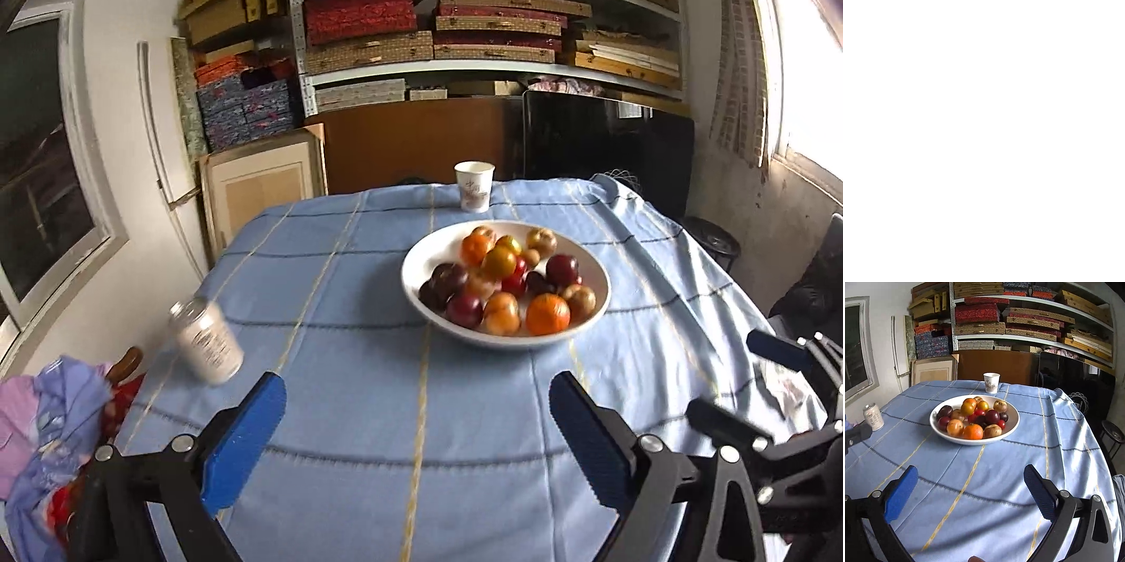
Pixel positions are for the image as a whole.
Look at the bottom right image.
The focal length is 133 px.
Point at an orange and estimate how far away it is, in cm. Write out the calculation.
Position in the image: (973, 431)
Opposite edges: (963, 431), (983, 431)
Apparent span = 983 - 963 = 20 px
Actual span ~ 4.7 cm
Distance from the camera = focal length * actual span / apparent span = 133 * 4.7 / 20 = 31.3 cm
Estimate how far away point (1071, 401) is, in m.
0.487
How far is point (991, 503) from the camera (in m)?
0.203
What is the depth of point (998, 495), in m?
0.216
